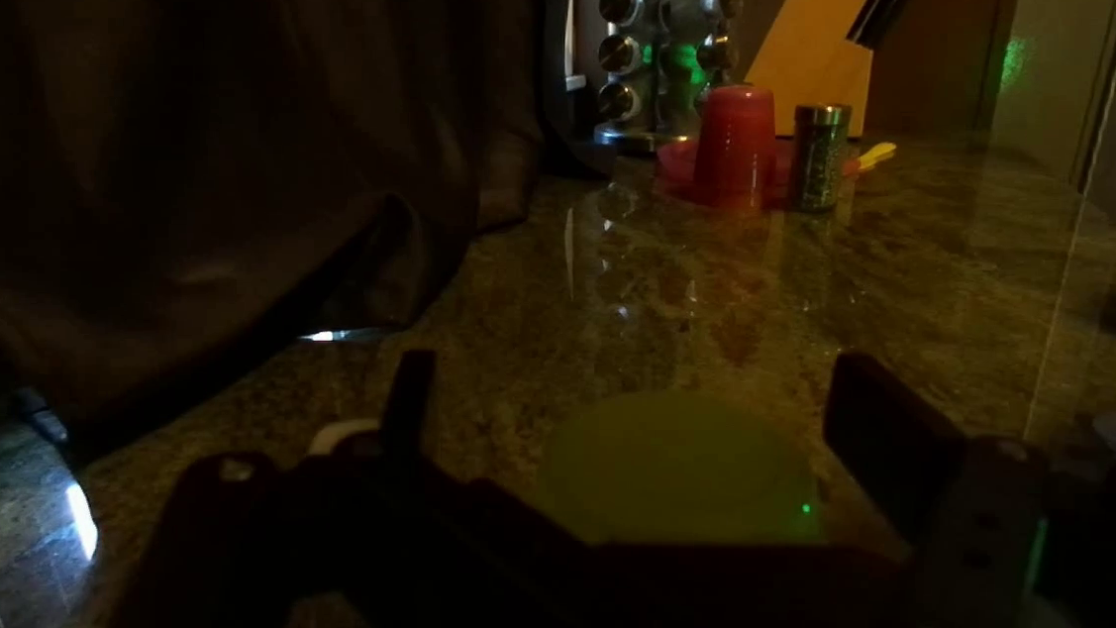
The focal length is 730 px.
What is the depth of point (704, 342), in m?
0.401
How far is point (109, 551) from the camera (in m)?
0.259
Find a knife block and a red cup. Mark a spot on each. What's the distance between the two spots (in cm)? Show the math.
Knife block: pixel (811, 65), depth ≈ 95.6 cm
Red cup: pixel (737, 130), depth ≈ 65.1 cm
Offset in the image plane ≈ 25.3 cm
Depth offset = 95.6 − 65.1 = 30.5 cm
Total distance = √(offset in the image plane² + depth offset²) = √(25.3² + 30.5²) = 39.6 cm
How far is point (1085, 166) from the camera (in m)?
0.998
